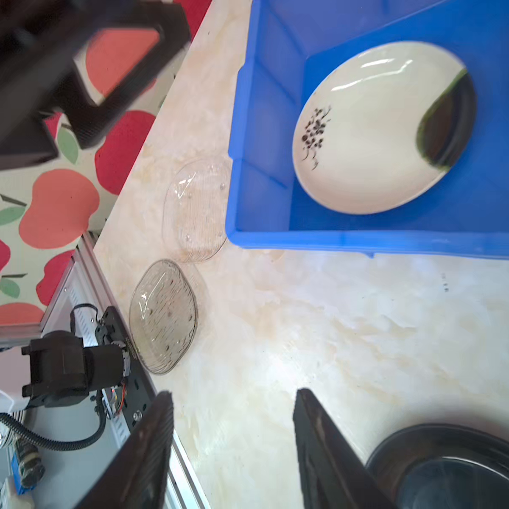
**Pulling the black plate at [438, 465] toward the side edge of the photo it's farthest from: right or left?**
Left.

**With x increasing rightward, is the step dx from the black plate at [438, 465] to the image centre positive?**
No.

